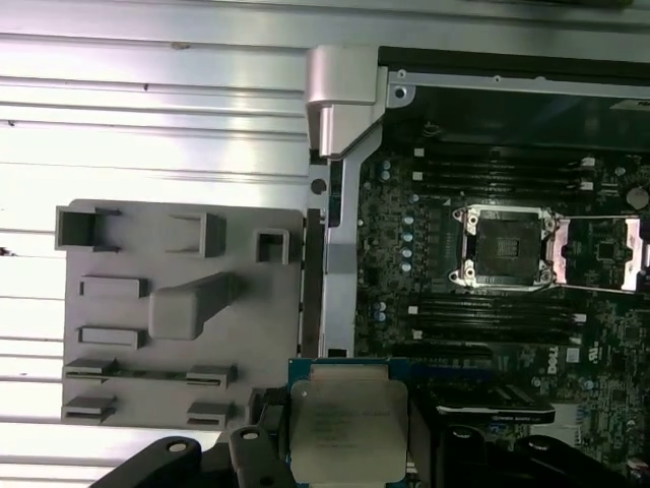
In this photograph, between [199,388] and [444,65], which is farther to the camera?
[199,388]

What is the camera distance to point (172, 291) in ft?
0.774

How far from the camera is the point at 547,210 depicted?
358mm

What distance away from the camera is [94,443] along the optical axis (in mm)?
382

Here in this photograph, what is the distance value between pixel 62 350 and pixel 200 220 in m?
0.195

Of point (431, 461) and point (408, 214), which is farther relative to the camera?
point (408, 214)

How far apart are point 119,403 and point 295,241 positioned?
0.224 meters

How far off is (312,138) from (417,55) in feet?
0.319

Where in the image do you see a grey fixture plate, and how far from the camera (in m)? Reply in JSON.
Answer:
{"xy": [133, 255], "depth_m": 0.369}

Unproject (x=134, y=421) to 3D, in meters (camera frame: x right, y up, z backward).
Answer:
(-0.179, -0.162, -0.375)

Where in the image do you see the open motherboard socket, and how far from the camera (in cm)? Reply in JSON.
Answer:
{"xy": [507, 245], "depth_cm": 36.0}

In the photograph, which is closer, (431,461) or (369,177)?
(431,461)

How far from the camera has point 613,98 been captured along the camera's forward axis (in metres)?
0.216

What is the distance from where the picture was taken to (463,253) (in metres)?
0.358

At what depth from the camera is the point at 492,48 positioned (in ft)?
1.224

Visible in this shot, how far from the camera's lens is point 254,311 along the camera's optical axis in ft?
1.226

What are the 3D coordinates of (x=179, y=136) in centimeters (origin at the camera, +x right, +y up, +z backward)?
(-13.6, 10.5, -37.4)

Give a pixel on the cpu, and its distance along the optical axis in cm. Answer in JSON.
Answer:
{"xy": [345, 425], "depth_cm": 14.1}

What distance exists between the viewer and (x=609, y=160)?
0.360 m

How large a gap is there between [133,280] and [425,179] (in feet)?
0.906
